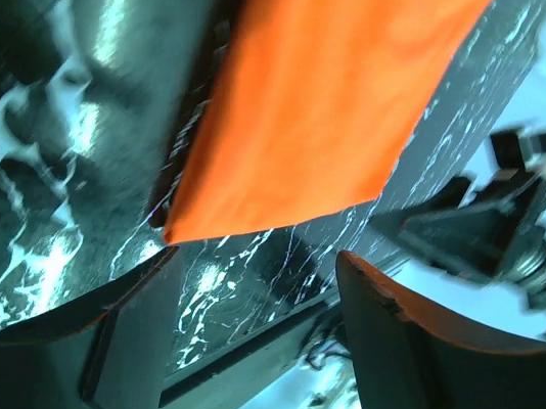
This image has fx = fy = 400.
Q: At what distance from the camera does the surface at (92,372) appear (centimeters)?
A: 7 centimetres.
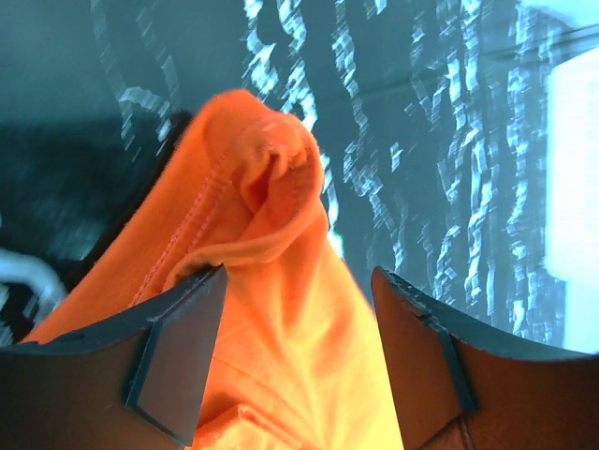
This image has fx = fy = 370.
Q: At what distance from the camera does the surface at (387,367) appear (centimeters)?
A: 13 centimetres.
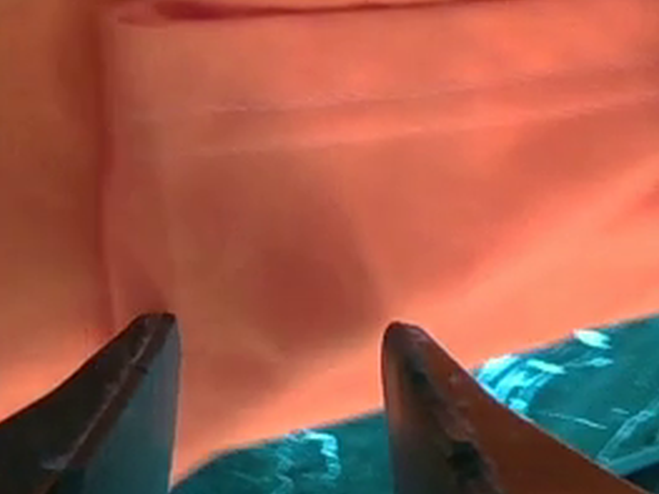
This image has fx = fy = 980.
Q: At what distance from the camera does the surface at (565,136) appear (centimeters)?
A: 18 centimetres.
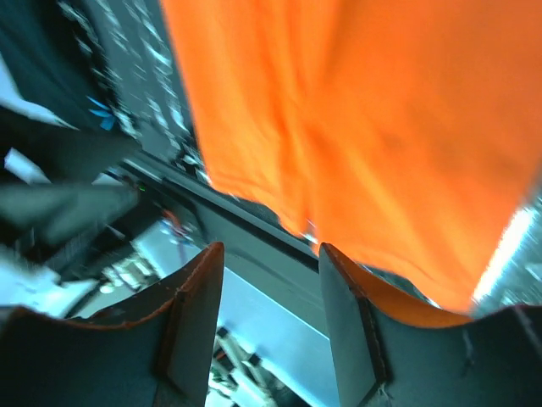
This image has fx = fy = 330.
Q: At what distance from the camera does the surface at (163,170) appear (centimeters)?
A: 40 centimetres.
